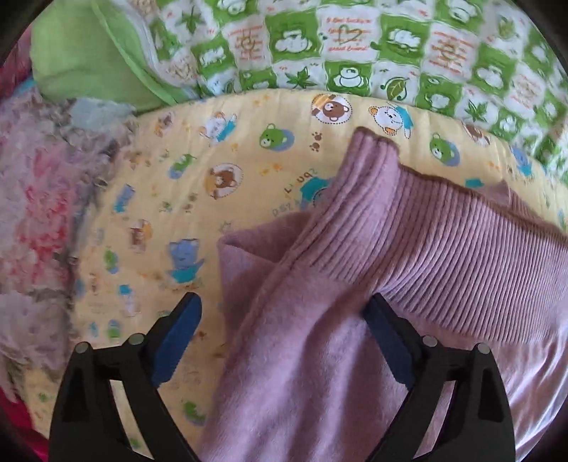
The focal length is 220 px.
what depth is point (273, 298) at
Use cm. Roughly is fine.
10 centimetres

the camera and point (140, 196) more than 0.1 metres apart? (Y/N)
Y

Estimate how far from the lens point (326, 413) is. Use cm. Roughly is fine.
8 centimetres

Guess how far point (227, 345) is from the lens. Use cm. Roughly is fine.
13 centimetres

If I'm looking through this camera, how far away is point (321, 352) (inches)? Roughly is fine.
4 inches

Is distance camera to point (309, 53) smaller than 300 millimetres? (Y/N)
Y

